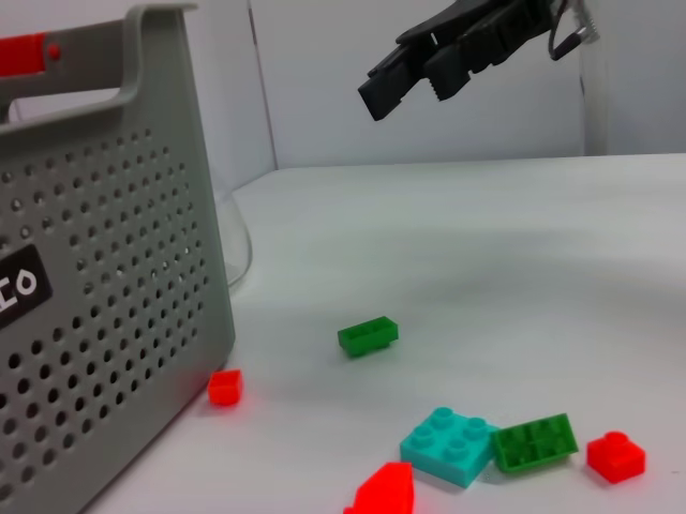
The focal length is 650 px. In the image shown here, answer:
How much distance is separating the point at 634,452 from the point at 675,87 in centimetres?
60.3

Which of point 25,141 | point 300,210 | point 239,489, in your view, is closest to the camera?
point 25,141

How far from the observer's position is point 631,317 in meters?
0.369

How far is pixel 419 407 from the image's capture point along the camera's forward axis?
0.313 m

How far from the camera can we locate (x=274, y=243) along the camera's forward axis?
58.8 cm

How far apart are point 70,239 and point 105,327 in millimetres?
40

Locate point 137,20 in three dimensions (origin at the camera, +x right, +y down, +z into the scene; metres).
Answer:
(-0.084, -0.102, 0.279)

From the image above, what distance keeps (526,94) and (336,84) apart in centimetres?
23.5

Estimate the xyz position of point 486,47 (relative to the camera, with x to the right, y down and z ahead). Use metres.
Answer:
(0.069, -0.099, 0.302)

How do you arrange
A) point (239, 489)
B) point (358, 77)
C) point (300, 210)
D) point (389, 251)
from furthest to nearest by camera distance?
point (358, 77), point (300, 210), point (389, 251), point (239, 489)

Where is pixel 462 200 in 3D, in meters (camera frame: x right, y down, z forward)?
(0.123, -0.059, 0.635)

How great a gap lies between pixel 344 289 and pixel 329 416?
15.8 centimetres

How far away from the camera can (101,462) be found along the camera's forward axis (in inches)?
10.63

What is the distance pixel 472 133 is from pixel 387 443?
58.6 cm

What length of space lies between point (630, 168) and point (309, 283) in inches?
14.76

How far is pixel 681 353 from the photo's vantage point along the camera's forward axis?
12.89 inches

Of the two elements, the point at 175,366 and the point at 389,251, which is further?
the point at 389,251

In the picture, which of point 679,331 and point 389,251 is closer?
point 679,331

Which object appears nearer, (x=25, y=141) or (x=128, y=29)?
(x=25, y=141)

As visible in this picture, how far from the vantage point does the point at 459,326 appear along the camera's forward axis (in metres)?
0.387

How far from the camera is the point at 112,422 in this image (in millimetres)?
275

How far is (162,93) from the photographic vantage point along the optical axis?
30.4 cm

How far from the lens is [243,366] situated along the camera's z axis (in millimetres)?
376
